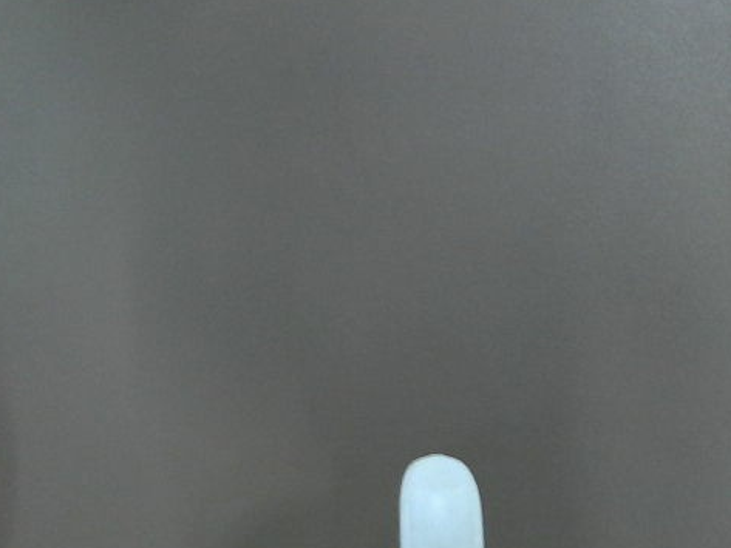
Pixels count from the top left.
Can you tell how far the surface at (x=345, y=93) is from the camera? Somewhere near 30.1cm.
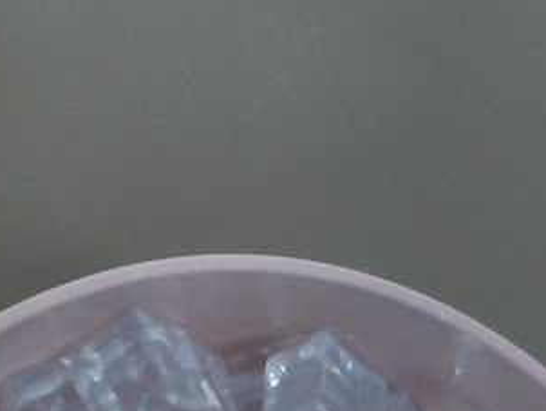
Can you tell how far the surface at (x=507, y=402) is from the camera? Somewhere near 19.3cm.
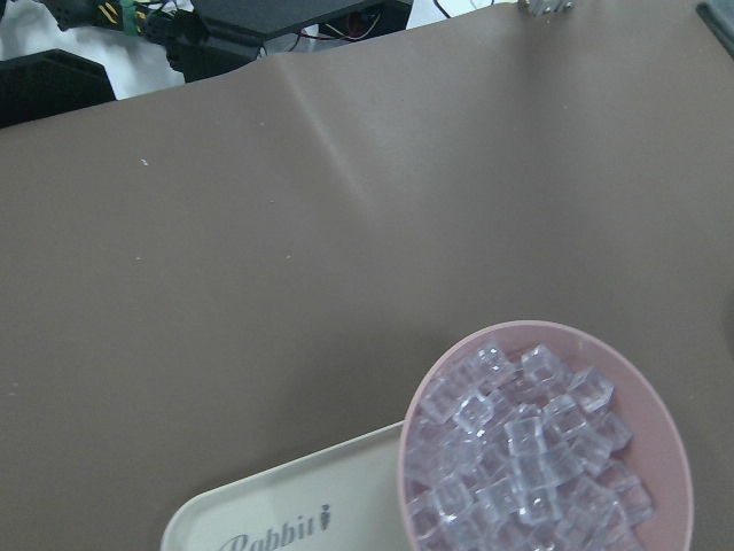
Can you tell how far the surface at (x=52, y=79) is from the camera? Somewhere near 47.6cm.
